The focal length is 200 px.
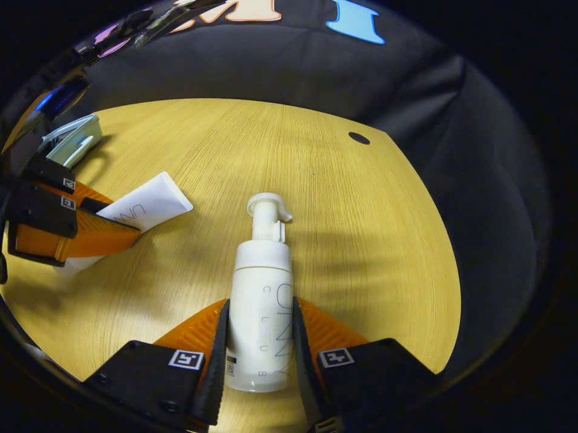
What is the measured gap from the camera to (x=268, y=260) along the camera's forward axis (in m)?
0.134

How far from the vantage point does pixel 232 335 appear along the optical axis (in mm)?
101

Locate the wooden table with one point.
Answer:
(237, 156)

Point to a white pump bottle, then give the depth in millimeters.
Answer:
(261, 300), 114 millimeters

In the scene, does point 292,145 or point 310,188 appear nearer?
point 310,188

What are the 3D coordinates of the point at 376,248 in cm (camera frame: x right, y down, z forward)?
(11.2, 4.3, 22.1)

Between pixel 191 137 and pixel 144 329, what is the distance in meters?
0.352

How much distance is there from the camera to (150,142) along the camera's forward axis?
269 millimetres

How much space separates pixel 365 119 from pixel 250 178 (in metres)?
0.561

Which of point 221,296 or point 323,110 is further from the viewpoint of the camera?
point 323,110

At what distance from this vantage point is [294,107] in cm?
49.9

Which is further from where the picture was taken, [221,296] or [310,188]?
[310,188]

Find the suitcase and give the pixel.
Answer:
(71,141)

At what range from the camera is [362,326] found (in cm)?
15.5

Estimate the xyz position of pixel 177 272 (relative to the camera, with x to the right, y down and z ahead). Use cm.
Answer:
(-10.4, 6.1, 15.1)

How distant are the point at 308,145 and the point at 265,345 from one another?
356 millimetres

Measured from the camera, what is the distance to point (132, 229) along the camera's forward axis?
14.1 cm

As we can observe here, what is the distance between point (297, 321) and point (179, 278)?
11.6cm

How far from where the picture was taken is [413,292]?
190mm

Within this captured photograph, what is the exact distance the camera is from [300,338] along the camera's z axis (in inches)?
3.48
